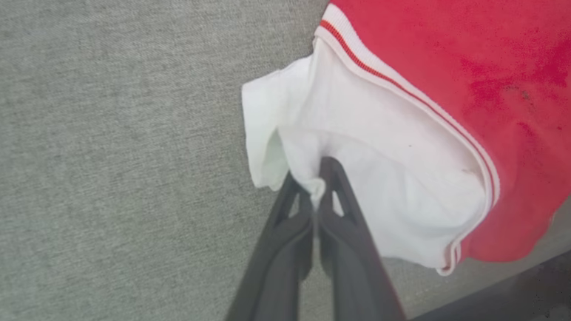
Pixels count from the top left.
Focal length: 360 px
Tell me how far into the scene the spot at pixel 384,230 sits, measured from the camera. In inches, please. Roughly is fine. Approximately 5 in.
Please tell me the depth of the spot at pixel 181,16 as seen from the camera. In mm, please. Approximately 174 mm.
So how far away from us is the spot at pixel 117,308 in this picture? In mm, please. Approximately 167 mm.
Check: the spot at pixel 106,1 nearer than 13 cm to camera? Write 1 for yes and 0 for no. 0
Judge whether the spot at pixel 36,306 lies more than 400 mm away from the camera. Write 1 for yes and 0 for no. 0
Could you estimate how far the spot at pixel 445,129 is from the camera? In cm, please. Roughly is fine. Approximately 16 cm.
